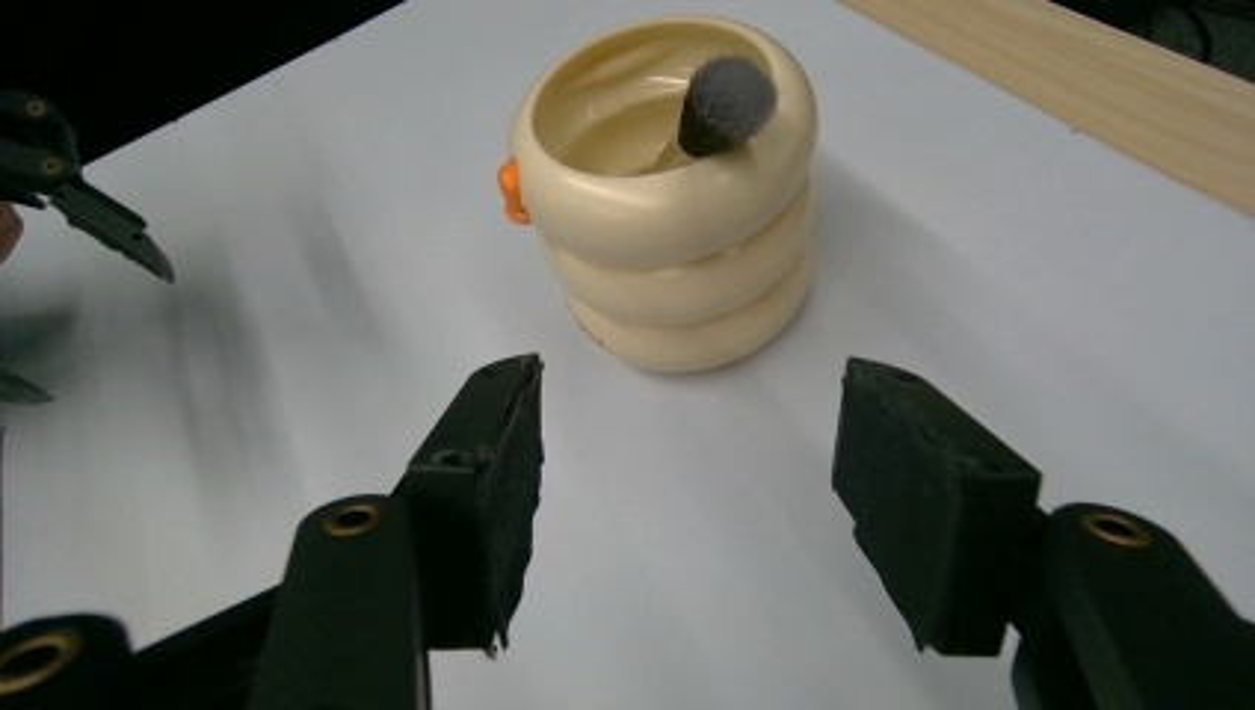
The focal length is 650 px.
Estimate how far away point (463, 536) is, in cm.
7.1
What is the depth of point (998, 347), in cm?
23.8
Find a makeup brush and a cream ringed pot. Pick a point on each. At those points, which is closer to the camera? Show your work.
Makeup brush: at (729, 96), depth ≈ 15.6 cm
Cream ringed pot: at (676, 244), depth ≈ 18.9 cm
Depths: 15.6 < 18.9
Answer: makeup brush
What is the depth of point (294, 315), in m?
0.33
